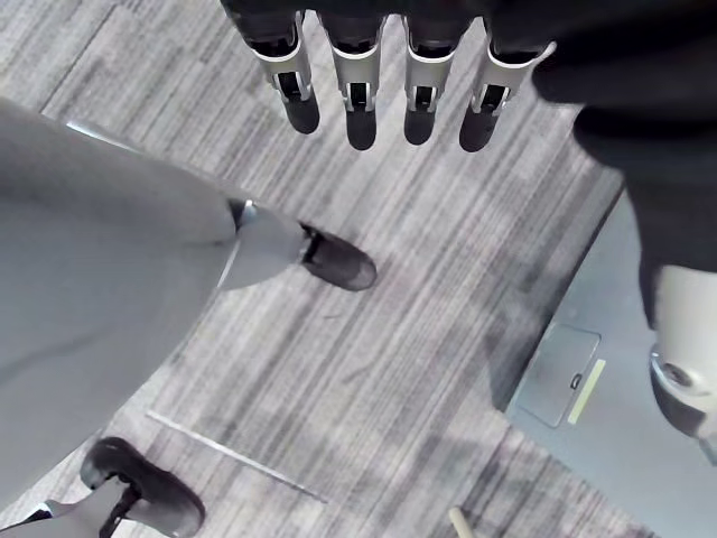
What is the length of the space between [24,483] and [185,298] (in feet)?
0.286

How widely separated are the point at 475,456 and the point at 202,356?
19.34 inches

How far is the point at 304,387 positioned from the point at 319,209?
11.36 inches

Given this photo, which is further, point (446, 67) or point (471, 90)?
point (471, 90)

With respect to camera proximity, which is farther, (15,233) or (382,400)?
(382,400)

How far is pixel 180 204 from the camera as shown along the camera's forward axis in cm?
15.1

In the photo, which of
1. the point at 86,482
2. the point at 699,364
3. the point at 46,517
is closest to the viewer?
the point at 699,364

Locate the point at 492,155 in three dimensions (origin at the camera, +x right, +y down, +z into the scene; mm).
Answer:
(211, -211, 593)

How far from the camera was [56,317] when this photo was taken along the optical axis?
95mm

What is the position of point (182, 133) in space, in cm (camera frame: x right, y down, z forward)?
(-28.4, -21.3, 50.9)

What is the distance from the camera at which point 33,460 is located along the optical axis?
0.112m

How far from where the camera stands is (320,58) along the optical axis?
1.774ft

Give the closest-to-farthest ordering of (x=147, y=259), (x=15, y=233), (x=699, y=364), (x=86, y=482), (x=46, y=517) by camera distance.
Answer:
(x=15, y=233)
(x=699, y=364)
(x=147, y=259)
(x=46, y=517)
(x=86, y=482)

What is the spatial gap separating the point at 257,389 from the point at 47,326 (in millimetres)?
478

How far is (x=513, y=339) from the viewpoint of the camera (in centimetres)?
60.7

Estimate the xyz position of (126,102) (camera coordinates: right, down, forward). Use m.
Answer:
(-0.362, -0.256, 0.499)

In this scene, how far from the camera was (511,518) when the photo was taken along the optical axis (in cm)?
61.5

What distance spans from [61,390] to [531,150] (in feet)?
2.232

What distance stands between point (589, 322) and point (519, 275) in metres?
0.138

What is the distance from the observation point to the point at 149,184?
0.434 ft

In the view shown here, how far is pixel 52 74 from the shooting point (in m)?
0.487

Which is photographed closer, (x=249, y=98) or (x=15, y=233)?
(x=15, y=233)

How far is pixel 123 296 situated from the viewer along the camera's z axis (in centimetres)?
11.8
